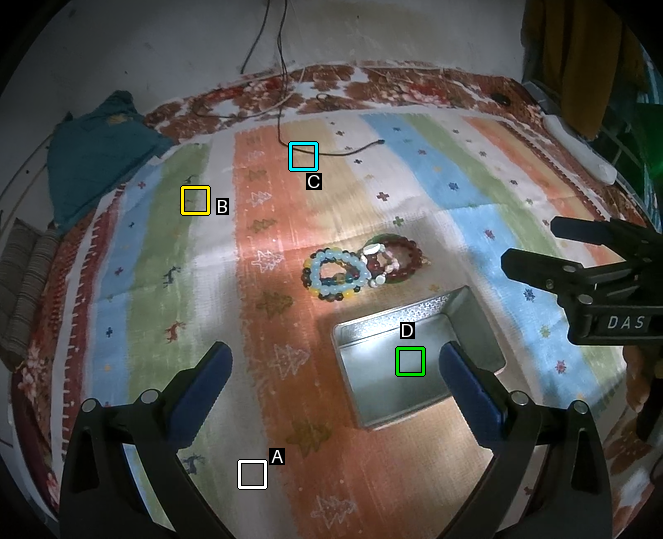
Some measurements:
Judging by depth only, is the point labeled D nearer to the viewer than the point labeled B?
Yes
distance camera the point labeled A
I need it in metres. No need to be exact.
Approximately 0.18 m
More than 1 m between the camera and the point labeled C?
No
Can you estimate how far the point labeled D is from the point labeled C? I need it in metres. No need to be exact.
Approximately 0.40 m
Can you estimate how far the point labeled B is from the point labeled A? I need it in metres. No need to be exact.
Approximately 0.42 m
